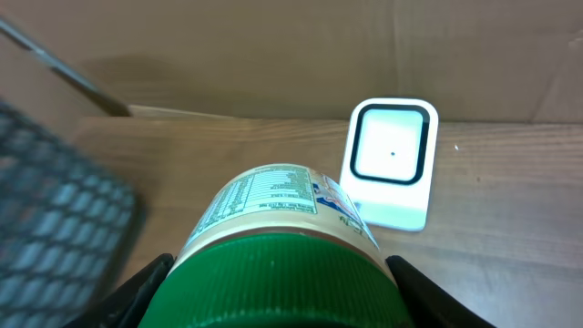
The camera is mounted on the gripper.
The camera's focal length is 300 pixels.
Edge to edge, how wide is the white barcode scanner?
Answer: Roughly 8.4 cm
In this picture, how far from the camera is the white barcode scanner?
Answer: Roughly 29.7 cm
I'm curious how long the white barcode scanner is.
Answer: Roughly 14.0 cm
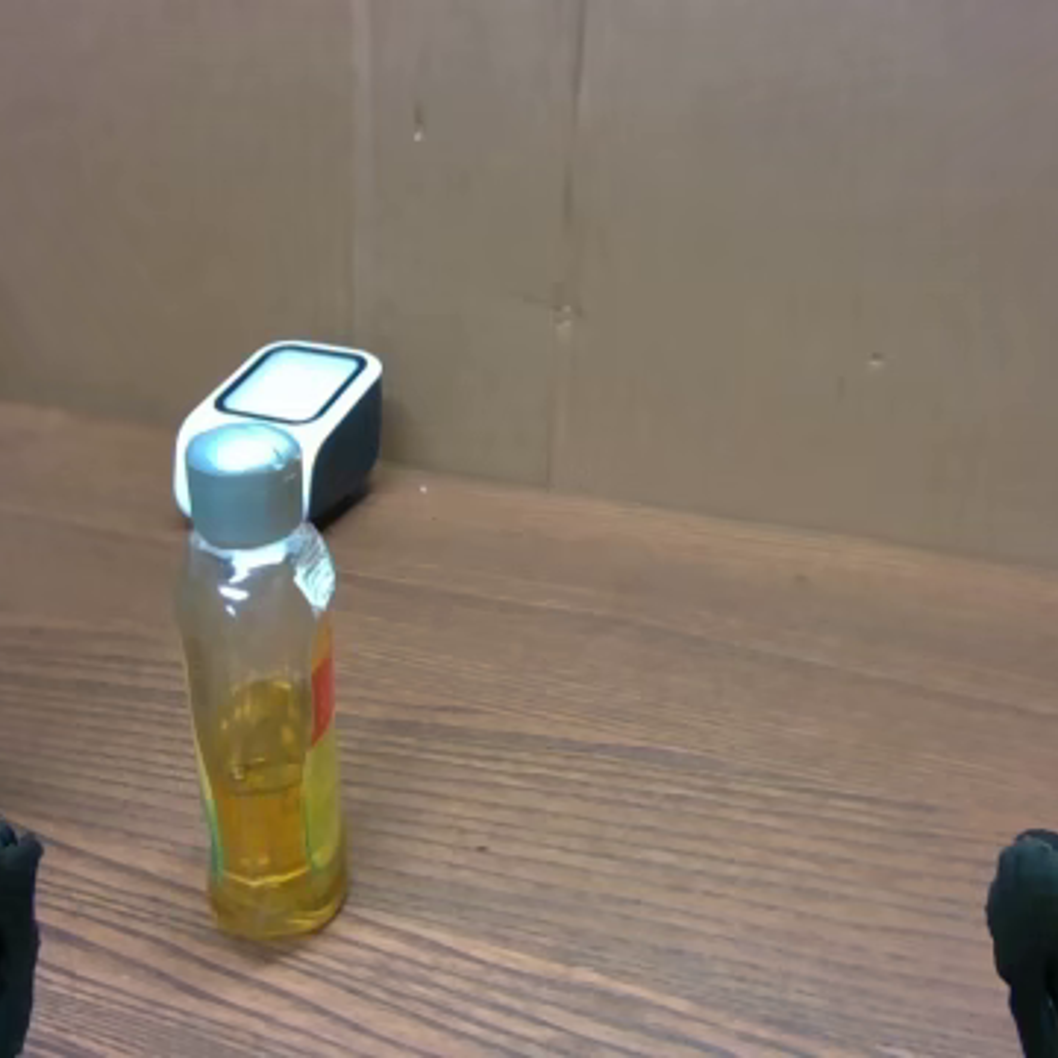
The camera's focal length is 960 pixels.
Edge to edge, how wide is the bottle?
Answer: Roughly 4.0 cm
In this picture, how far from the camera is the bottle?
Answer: Roughly 26.3 cm
